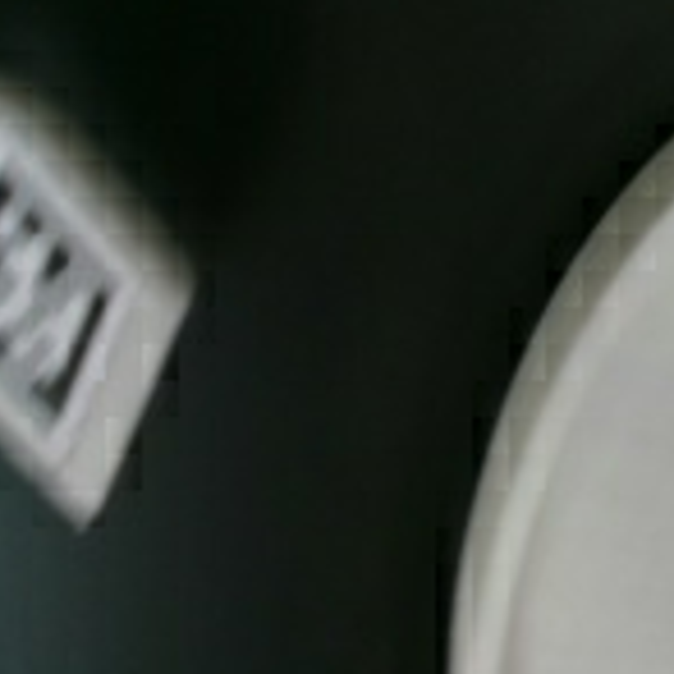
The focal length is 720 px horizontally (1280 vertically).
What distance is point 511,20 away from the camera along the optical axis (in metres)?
0.153

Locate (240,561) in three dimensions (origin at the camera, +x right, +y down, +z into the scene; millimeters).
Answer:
(-23, 30, 176)

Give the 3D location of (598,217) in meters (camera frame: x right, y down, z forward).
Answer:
(0.059, -0.015, 0.160)

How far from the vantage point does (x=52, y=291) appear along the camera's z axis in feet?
0.404

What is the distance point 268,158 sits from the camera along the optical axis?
0.158 meters

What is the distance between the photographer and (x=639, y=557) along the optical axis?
173 mm

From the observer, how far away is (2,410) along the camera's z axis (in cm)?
12.7

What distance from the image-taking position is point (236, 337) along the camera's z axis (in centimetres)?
16.5

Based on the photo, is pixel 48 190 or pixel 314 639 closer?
pixel 48 190

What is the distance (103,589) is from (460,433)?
0.286 feet

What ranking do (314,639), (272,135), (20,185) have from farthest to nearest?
1. (314,639)
2. (272,135)
3. (20,185)

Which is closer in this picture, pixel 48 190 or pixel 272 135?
pixel 48 190

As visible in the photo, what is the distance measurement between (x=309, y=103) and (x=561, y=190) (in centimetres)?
5.7

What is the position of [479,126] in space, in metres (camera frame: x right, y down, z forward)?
(0.031, -0.026, 0.157)

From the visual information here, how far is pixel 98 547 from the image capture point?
6.89 inches

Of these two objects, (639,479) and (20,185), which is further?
(639,479)

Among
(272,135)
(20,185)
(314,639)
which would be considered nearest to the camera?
(20,185)

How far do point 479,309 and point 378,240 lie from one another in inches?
0.99

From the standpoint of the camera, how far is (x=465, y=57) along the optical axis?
0.505 ft

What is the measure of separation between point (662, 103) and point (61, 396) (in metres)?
0.126

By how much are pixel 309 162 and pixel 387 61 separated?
21 mm

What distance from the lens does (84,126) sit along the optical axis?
0.157m

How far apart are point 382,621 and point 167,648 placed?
0.052 m
